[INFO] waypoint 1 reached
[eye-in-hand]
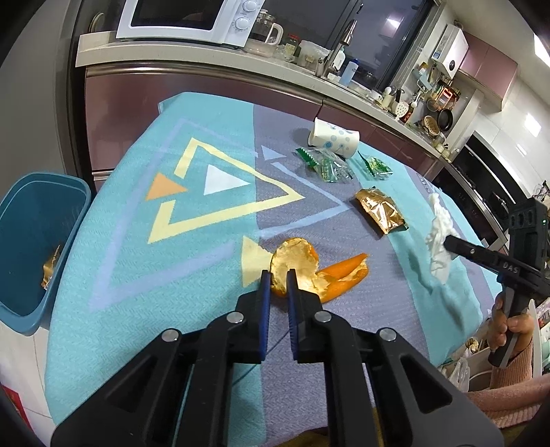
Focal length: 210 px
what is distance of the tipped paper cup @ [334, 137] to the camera 30.9 centimeters.
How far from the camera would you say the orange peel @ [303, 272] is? 13.4 centimeters.
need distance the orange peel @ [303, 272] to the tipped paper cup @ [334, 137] 25.2 centimeters.
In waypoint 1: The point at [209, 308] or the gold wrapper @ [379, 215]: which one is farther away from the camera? The gold wrapper @ [379, 215].
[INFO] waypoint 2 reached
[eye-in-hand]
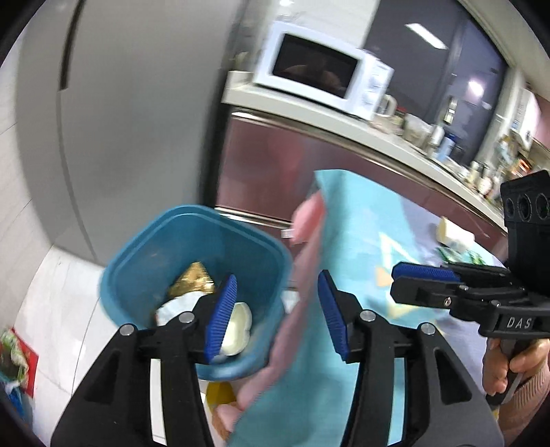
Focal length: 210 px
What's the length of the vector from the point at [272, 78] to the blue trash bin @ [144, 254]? 63.1 centimeters.
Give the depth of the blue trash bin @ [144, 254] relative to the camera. 23.1 centimeters.
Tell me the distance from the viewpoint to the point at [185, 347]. 5.8 centimeters.
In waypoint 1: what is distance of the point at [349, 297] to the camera 15.6 centimeters.
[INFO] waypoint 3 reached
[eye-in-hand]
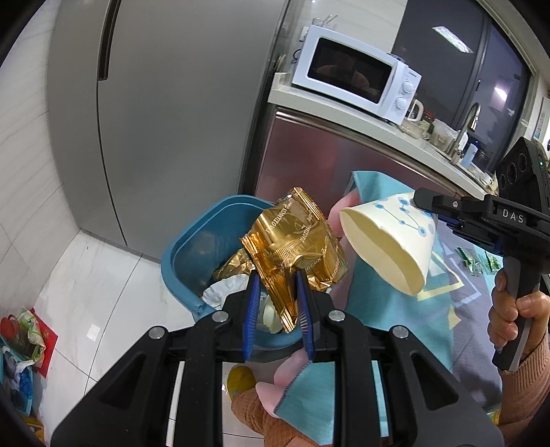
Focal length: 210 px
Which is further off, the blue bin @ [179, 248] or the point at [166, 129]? The point at [166, 129].
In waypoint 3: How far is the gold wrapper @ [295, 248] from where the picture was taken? 12.7 centimeters.
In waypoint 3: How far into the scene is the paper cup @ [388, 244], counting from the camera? 13.7 centimeters.
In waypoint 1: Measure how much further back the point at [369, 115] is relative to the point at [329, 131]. 43.6 centimeters.
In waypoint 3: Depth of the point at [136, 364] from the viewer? 4.8 centimeters.
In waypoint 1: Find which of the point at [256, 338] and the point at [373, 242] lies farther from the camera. The point at [373, 242].
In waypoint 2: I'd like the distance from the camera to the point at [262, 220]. 68.3 centimeters.
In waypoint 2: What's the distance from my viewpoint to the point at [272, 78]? 57.5 centimeters.
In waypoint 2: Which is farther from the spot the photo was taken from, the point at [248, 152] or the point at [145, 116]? The point at [248, 152].
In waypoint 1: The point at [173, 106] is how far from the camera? 26.0 centimeters.
